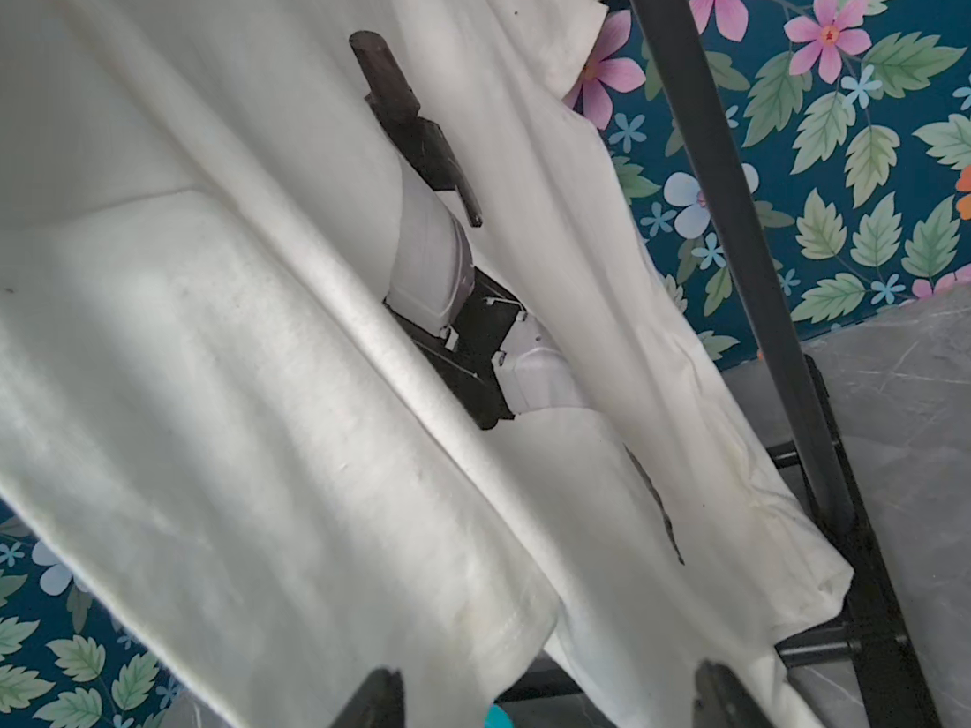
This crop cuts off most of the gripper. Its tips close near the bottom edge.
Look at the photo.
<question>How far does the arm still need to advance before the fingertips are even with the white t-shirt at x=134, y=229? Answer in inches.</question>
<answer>~3.2 in</answer>
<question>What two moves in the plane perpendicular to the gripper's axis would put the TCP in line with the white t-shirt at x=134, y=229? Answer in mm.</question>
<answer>99 mm to the left, 50 mm up</answer>
